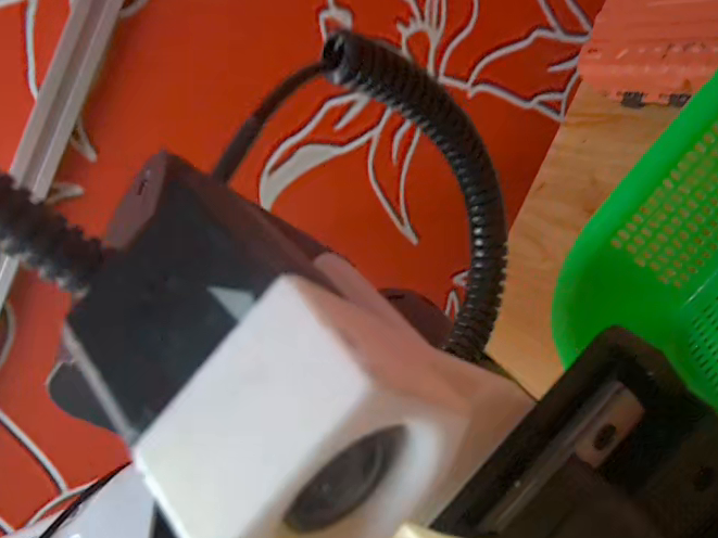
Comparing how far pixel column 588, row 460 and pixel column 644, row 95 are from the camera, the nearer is pixel column 588, row 460.
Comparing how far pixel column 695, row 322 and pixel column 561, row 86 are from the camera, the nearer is pixel column 695, row 322.
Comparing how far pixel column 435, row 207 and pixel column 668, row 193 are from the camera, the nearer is pixel column 668, row 193.
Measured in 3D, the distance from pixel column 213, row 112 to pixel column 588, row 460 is 61.2 cm.
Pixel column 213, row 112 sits 71.5 cm from the camera.
